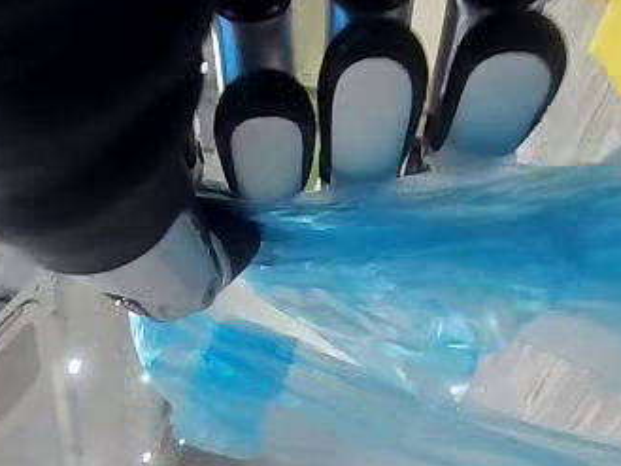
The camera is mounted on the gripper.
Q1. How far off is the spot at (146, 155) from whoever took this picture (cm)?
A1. 6.5 centimeters from the camera.

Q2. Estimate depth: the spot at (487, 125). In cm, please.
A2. Approximately 11.1 centimeters.

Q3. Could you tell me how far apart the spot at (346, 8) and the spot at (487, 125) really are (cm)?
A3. Roughly 3.9 centimeters in a straight line.

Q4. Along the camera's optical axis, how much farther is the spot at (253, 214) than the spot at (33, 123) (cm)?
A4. The spot at (253, 214) sits 5.2 centimeters further back.

